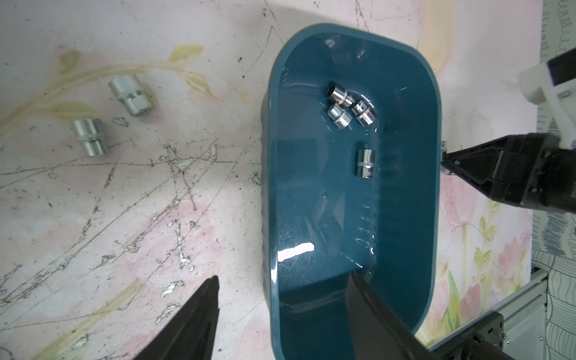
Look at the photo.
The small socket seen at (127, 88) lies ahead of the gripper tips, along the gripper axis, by 0.085 m.
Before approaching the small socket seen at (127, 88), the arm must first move 0.106 m left and 0.076 m up.
